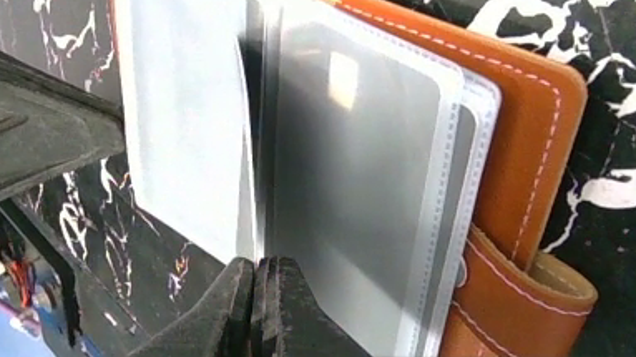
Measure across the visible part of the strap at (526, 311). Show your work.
True span ~ 2.6 cm
Opposite edges: (455, 292), (581, 326)
Span in the image = sqrt((581 - 455)**2 + (326 - 292)**2) = 131 px
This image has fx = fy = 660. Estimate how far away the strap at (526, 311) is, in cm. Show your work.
Distance = focal length * true span / span in the image = 660 * 2.6 / 131 = 13.1 cm
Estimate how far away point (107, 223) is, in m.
0.30
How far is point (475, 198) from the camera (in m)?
0.13
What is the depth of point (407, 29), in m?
0.13
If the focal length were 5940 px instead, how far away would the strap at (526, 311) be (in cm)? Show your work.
Distance = focal length * true span / span in the image = 5940 * 2.6 / 131 = 117.9 cm
